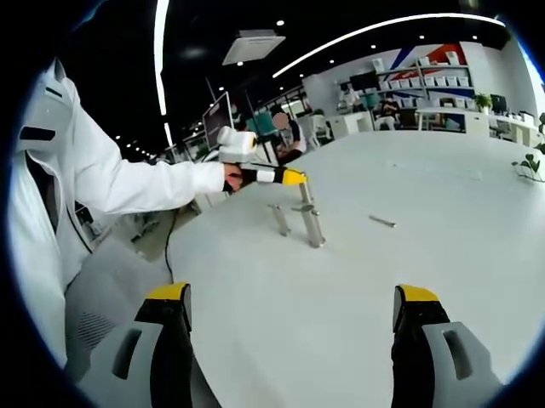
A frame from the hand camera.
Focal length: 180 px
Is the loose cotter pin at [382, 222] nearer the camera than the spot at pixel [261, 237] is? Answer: yes
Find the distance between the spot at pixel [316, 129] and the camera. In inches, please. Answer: approximately 133 in
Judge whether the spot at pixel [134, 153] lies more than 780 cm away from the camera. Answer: no
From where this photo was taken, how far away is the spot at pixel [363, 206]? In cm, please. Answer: approximately 32 cm
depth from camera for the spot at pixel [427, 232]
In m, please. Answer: approximately 0.20 m
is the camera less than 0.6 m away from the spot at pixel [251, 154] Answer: yes
